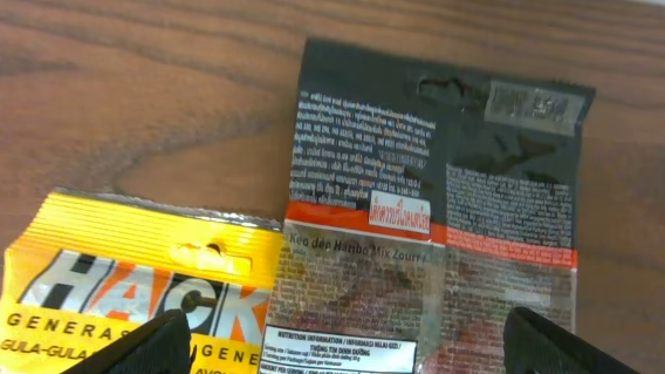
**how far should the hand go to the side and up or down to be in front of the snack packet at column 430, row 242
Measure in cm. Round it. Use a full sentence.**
Before approaching the snack packet at column 430, row 242, the arm must first move 3 centimeters to the right and 0 centimeters up.

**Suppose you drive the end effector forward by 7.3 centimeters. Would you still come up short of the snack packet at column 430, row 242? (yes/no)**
No

